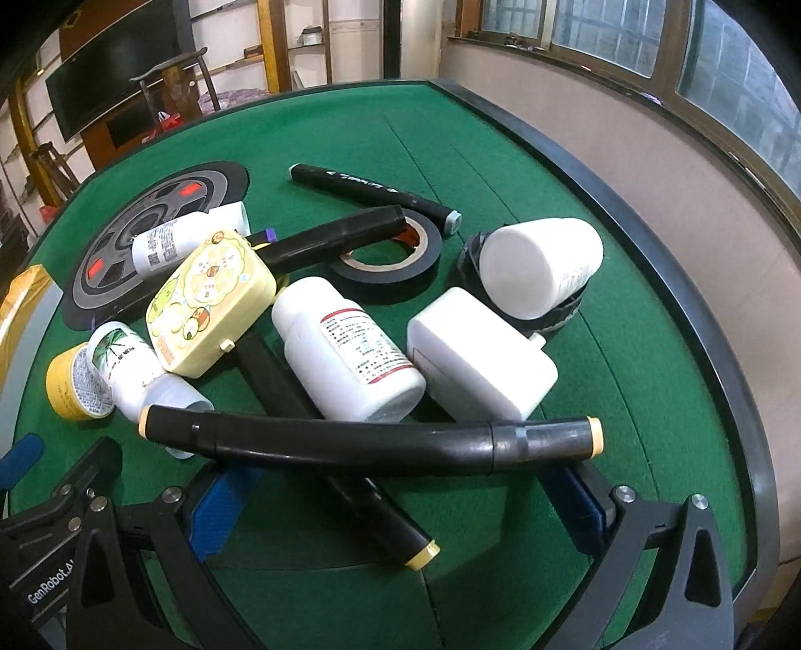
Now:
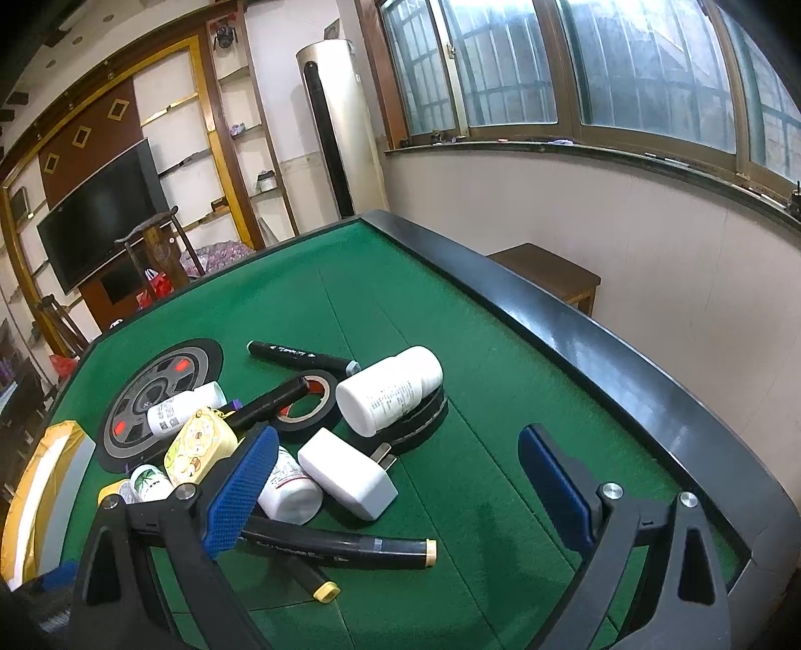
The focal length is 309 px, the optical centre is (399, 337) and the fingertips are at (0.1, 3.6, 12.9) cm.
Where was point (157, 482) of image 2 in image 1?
[131, 349]
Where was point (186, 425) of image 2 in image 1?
[192, 256]
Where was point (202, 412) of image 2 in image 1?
[224, 236]
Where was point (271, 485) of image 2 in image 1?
[358, 374]
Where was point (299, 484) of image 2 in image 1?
[408, 378]
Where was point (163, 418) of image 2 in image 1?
[155, 248]
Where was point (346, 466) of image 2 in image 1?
[499, 354]
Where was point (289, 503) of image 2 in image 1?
[386, 408]
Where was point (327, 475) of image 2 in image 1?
[465, 360]
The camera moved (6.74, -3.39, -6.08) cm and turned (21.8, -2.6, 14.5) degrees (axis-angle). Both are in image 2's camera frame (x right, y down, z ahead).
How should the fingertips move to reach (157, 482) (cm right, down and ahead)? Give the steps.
Same point in image 1: (131, 349)
Lens distortion: too large to triangulate
Depth ≈ 15.0 cm
Right of the camera ≈ -17.2 cm
Down from the camera ≈ 10.4 cm
From the fingertips = (right, down, depth) − fingertips = (-17.2, 10.4, 15.0) − (0.1, 3.6, 12.9) = (-17.3, 6.8, 2.1) cm
Between the fingers? no
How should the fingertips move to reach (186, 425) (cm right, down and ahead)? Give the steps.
Same point in image 1: (192, 256)
Lens distortion: too large to triangulate
Depth ≈ 18.4 cm
Right of the camera ≈ -16.0 cm
Down from the camera ≈ 6.7 cm
From the fingertips = (right, down, depth) − fingertips = (-16.0, 6.7, 18.4) − (0.1, 3.6, 12.9) = (-16.1, 3.1, 5.5) cm
Between the fingers? no
